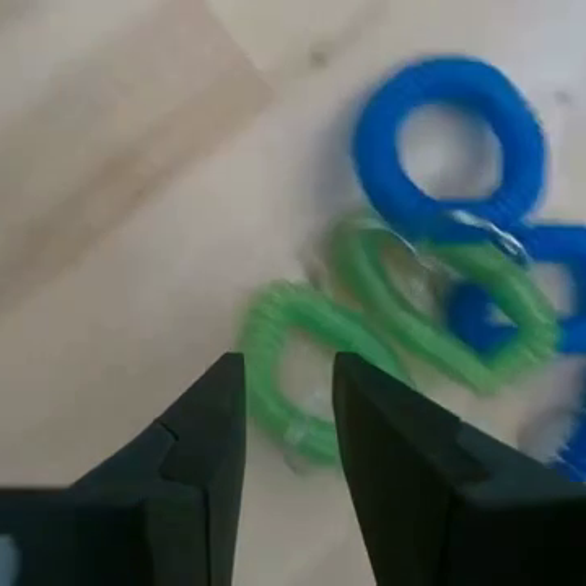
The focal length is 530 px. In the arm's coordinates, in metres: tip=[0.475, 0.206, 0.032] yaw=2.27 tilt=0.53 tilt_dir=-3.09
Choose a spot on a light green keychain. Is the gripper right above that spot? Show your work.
Light green keychain: at (479, 261)
Where the gripper would land: (263, 375)
Offset right in the image ≈ 0.050 m
Offset up in the image ≈ 0.026 m
Image right, in the arm's axes = (cos(yaw), sin(yaw)) = (cos(2.27), sin(2.27)) = (-0.644, 0.765)
Image up, in the arm's axes = (-sin(yaw), cos(yaw)) = (-0.765, -0.644)
Move = offset right × image right + offset up × image up = 0.050 × (-0.644, 0.765) + 0.026 × (-0.765, -0.644) = (-0.052, 0.022) m
Goal = tip + move = (0.475, 0.206) + (-0.052, 0.022) = (0.423, 0.228) m
Length of the move = √((-0.052)² + 0.022²) = 0.056 m
Lined up (within 0.02 m)? 0.056 ≥ 0.02, so no
